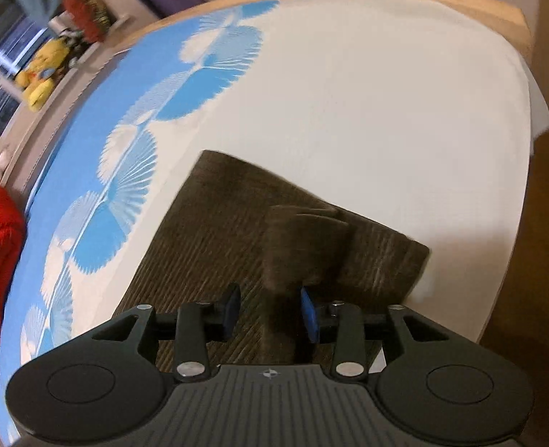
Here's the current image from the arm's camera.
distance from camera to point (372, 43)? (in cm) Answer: I'd say 27.8 cm.
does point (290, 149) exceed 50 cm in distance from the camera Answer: no
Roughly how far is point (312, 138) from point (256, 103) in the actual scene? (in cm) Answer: 10.5 cm or so.
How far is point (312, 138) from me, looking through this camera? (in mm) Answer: Around 257 mm.
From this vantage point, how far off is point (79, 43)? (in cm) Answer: Estimated at 83.9 cm.
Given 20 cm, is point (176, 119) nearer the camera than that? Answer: no
